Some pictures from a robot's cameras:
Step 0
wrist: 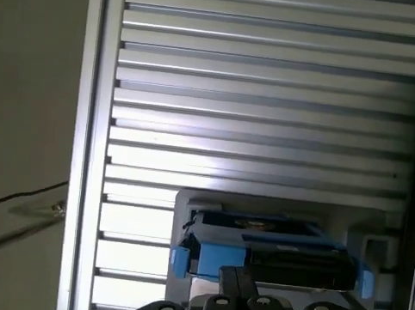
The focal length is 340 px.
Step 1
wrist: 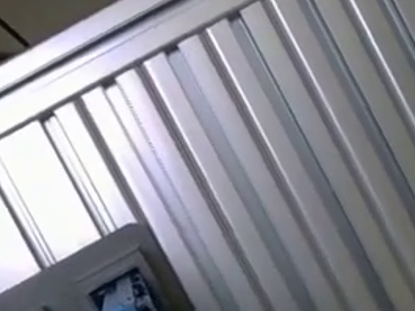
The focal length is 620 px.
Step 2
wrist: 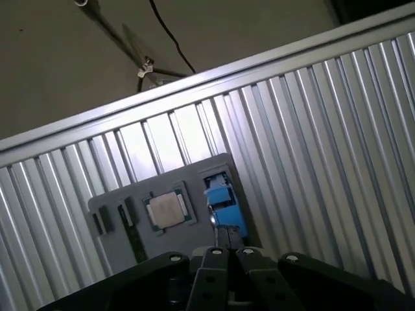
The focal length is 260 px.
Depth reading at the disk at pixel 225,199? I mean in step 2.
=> Approximately 21 cm.
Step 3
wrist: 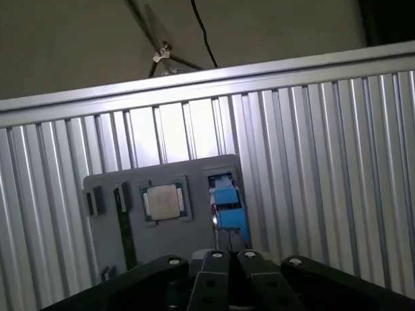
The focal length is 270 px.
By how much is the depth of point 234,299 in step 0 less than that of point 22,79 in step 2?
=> 99 cm.
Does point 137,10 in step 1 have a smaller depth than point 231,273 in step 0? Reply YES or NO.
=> NO.
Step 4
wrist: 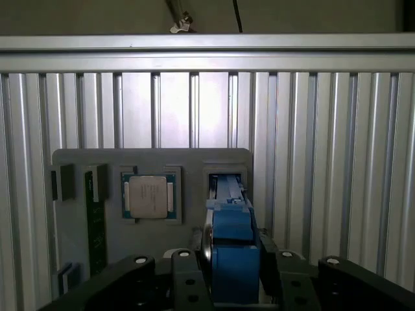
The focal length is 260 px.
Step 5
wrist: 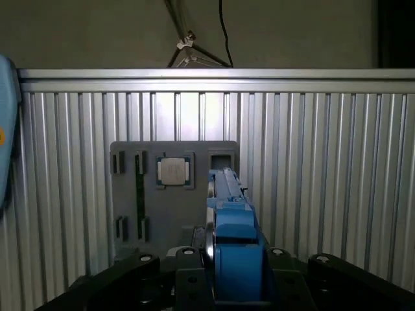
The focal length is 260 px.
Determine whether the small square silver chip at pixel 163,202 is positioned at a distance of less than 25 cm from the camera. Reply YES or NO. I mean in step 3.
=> NO.
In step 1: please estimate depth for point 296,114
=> Approximately 37 cm.
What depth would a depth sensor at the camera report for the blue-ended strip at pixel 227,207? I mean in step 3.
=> Approximately 21 cm.
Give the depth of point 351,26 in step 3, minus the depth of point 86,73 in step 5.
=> 72 cm.
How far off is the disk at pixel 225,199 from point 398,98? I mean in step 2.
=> Approximately 31 cm.
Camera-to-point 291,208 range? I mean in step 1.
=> Approximately 36 cm.
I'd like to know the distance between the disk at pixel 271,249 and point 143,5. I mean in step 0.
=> Approximately 29 cm.
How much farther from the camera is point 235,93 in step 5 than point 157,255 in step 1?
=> 6 cm.
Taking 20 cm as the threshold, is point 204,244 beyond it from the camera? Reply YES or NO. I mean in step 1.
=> YES.
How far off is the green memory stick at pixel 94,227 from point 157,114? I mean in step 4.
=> Approximately 13 cm.
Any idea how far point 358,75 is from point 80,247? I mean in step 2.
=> Approximately 46 cm.
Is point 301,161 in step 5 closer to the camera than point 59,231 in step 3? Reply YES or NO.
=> NO.
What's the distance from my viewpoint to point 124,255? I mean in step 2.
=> Approximately 35 cm.
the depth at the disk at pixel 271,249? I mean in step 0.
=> Approximately 20 cm.
